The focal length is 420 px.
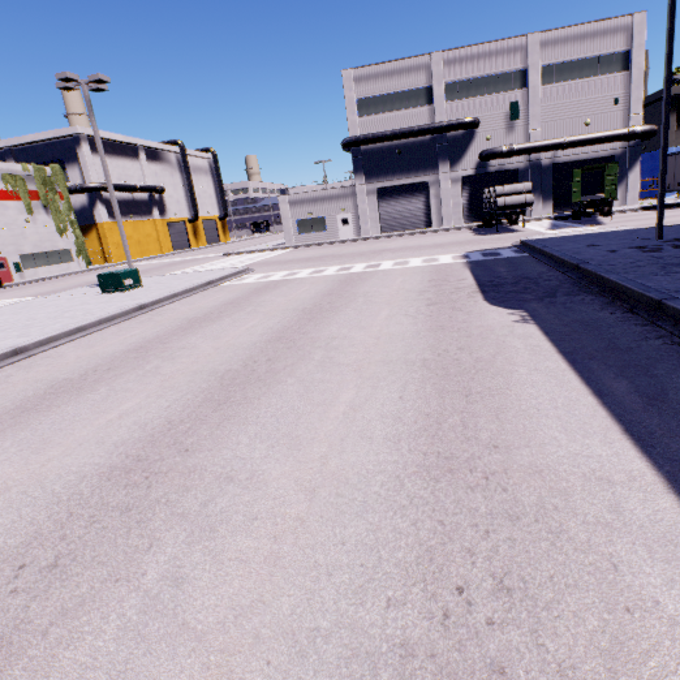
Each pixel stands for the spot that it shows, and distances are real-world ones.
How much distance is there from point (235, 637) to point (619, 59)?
45388mm

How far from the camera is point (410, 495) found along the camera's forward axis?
13.1 feet

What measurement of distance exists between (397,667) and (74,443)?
5418mm

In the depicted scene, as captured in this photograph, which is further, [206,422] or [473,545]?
[206,422]

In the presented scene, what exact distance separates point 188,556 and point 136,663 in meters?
0.87

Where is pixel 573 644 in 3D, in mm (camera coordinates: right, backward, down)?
(1403, -2511, 1808)

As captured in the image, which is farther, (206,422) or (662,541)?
(206,422)

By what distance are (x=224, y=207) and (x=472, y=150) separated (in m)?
53.1

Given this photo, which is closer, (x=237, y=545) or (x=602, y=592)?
(x=602, y=592)

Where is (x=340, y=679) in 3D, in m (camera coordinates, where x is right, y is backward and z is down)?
(0.01, -2.56, 1.99)

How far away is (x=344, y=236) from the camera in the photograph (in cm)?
4174

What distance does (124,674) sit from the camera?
9.28 ft

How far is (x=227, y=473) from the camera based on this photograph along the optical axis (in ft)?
15.8

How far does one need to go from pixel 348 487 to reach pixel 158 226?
65183 millimetres

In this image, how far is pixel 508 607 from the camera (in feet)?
9.17

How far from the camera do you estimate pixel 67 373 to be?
9578 mm

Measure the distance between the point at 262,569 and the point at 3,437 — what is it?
5.58 metres

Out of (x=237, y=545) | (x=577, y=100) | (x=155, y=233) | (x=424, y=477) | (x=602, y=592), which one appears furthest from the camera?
(x=155, y=233)

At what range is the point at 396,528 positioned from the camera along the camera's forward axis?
143 inches

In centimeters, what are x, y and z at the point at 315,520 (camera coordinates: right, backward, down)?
(-21, -387, 162)

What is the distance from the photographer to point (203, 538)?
3886 millimetres

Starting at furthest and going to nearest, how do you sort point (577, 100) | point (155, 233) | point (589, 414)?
point (155, 233) → point (577, 100) → point (589, 414)

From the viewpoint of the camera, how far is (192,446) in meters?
5.55
